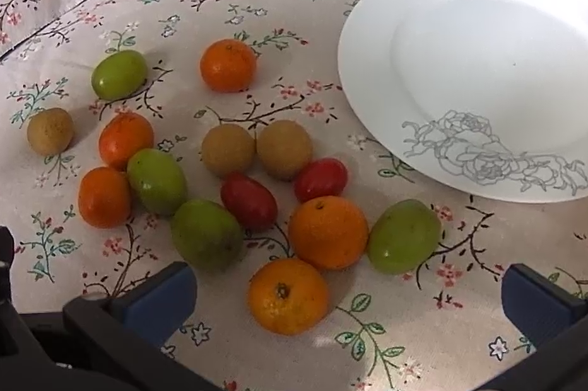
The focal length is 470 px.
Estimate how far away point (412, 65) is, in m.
0.277
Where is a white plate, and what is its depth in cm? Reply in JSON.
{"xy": [497, 75], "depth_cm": 27.1}
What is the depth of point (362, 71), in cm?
26.8
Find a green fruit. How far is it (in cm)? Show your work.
Pixel: (405, 235)
Edges: (374, 267), (431, 209)
Apparent size = sqrt((431 - 374)^2 + (267 - 209)^2) = 81 px
True size ≈ 3.4 cm
Distance = focal length * true size / apparent size = 470 * 3.4 / 81 = 19.7 cm
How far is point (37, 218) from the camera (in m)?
0.213
